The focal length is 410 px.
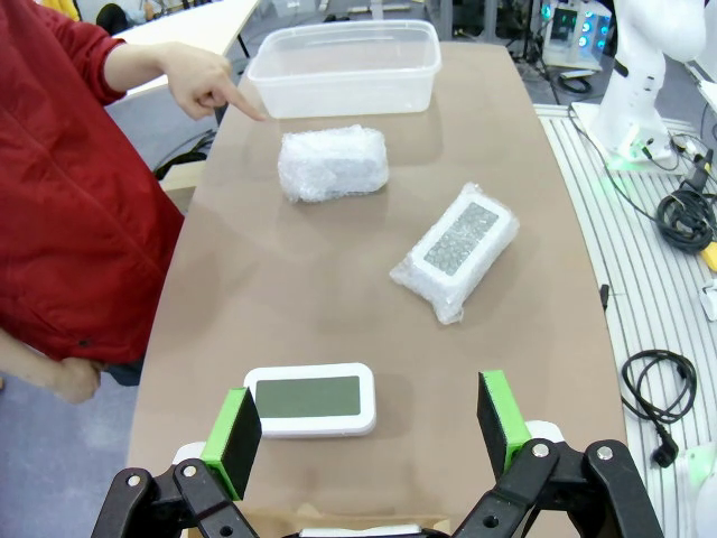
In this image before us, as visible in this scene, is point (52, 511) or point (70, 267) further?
point (52, 511)

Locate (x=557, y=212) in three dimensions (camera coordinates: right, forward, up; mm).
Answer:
(286, 547, 94)

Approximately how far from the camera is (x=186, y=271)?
1.788 feet

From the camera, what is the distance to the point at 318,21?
2778mm

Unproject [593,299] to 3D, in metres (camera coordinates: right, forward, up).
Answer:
(0.299, 0.471, -0.030)

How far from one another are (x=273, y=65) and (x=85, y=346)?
0.607 meters

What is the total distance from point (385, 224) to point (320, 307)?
5.90 inches

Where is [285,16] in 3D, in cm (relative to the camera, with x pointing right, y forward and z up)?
(-65.7, 291.2, 219.8)

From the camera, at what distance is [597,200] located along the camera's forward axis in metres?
0.720

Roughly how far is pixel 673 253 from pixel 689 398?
304mm

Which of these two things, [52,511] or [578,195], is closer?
[578,195]

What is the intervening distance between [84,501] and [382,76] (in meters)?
1.791

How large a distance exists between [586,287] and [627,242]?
0.290m

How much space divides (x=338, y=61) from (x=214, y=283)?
532mm

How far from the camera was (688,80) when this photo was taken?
2097mm

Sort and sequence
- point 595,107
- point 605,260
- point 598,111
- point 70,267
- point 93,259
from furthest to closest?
point 595,107
point 598,111
point 605,260
point 93,259
point 70,267

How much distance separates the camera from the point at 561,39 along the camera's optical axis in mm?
2144

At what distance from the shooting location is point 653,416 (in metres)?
0.476

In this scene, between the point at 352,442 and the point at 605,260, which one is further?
the point at 605,260

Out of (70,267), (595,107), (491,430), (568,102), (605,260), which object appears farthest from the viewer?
(568,102)

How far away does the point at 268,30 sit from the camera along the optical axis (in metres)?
2.773

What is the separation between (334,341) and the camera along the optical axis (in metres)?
0.476

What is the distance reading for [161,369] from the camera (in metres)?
0.471
